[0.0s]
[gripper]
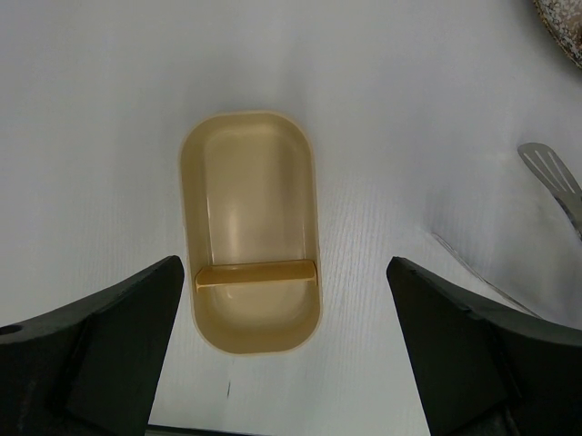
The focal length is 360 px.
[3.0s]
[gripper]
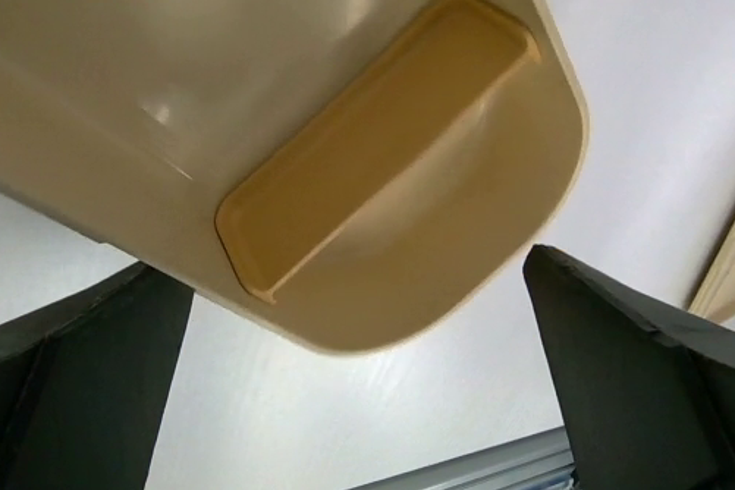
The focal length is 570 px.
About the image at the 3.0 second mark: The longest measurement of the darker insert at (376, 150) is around 4.0 in.
